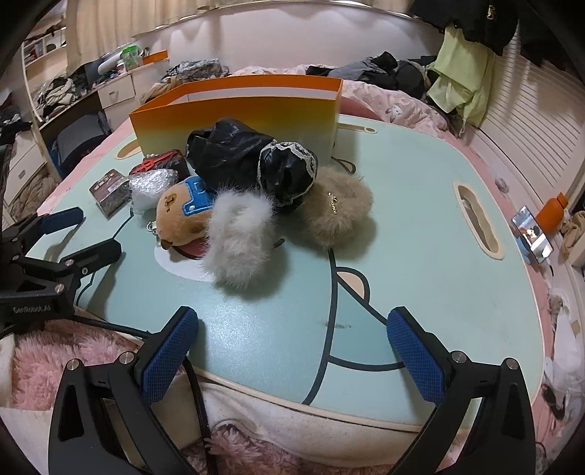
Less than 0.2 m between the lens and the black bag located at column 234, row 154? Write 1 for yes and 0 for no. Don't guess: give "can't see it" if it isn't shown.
1
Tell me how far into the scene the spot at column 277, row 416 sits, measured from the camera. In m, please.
0.081 m
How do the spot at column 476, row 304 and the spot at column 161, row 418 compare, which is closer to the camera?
the spot at column 161, row 418
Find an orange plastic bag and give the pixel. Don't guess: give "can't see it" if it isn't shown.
can't see it
